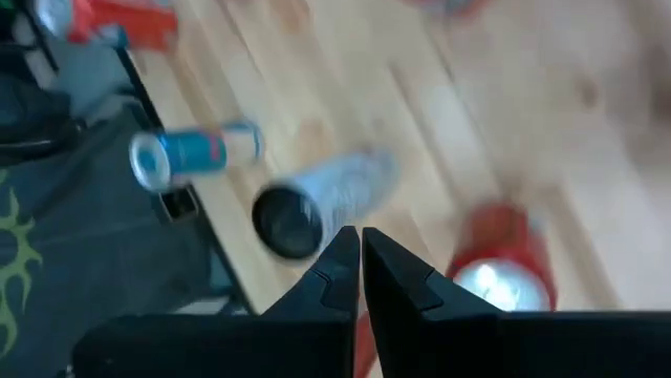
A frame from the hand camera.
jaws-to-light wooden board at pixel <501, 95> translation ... 128 millimeters to the right, 27 millimeters up and 194 millimeters forward.
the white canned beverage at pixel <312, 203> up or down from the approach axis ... Down.
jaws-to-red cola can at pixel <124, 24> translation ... 237 millimeters to the left, 90 millimeters up and 306 millimeters forward.
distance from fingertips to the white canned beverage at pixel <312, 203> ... 101 millimeters.
